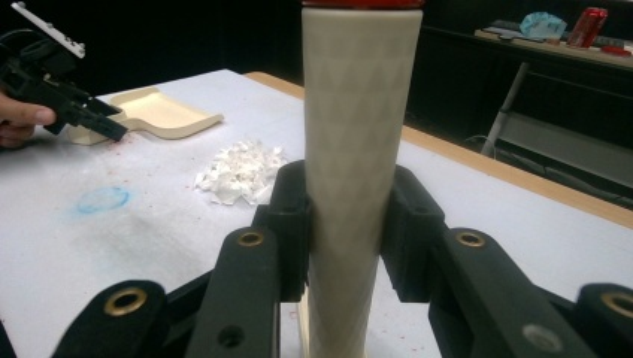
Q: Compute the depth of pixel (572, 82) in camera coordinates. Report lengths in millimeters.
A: approximately 1326 mm
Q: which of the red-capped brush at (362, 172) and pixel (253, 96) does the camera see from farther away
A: pixel (253, 96)
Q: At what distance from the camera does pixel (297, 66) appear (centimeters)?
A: approximately 161.4 cm
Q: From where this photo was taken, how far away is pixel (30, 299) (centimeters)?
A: approximately 24.9 cm
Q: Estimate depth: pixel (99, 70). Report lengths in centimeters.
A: approximately 103.8 cm
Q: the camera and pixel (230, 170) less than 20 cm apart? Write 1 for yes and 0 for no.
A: 0
